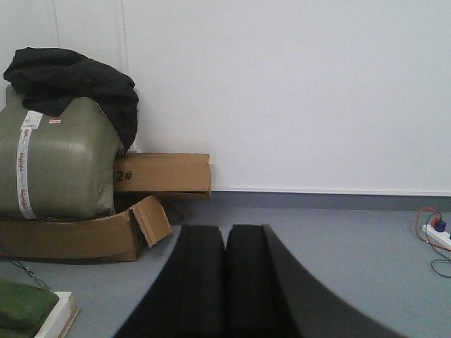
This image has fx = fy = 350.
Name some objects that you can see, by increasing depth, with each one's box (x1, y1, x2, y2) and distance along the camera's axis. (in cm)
- green fabric bundle: [0, 277, 59, 338]; 109.9 cm
- green cylindrical bag: [0, 86, 121, 220]; 144.0 cm
- open cardboard box: [0, 196, 172, 261]; 152.0 cm
- black cloth: [4, 47, 138, 149]; 155.0 cm
- blue power plug: [434, 220, 446, 232]; 180.0 cm

